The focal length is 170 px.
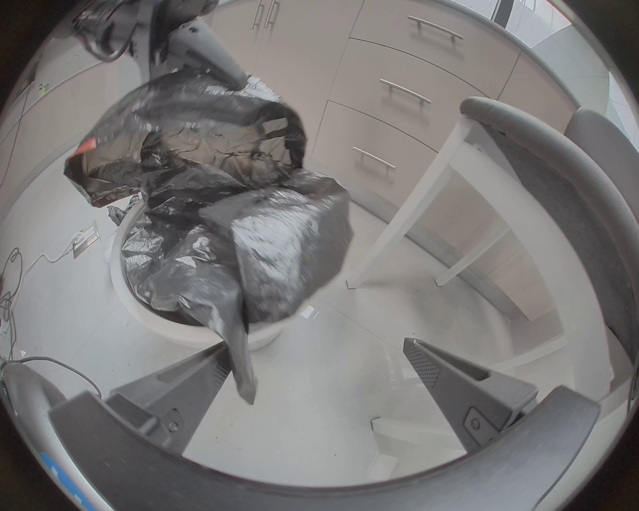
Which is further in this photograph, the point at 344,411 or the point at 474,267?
the point at 474,267

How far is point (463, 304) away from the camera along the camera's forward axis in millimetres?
539

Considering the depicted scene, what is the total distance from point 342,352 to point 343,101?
0.704m

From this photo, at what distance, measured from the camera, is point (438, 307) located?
495 mm

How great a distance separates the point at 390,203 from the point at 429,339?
468mm

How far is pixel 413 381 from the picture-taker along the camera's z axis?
332 mm

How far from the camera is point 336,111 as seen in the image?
18.26 inches

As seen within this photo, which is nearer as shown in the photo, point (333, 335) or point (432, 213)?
point (333, 335)

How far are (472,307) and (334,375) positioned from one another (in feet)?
2.081

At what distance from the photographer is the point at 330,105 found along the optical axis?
45.7 cm

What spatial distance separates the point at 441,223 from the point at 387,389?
0.531 m

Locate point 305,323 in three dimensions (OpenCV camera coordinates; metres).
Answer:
(-0.032, 0.148, 0.364)

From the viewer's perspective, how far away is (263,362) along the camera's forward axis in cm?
29.1

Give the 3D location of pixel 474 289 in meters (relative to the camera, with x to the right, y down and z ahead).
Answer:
(0.704, 0.152, 0.617)

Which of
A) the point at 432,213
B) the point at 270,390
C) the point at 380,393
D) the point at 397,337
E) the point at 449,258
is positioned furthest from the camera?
the point at 449,258

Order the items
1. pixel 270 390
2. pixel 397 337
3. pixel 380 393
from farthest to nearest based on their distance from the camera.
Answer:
1. pixel 397 337
2. pixel 380 393
3. pixel 270 390

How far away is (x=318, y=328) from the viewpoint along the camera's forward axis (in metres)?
0.362

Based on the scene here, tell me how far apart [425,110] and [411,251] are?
48.3cm

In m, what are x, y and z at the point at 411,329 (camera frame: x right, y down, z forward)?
(0.251, 0.203, 0.421)

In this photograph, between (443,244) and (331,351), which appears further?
(443,244)

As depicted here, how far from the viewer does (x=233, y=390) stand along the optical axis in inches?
9.51

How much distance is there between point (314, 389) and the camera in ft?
0.932

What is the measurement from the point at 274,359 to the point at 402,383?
300mm
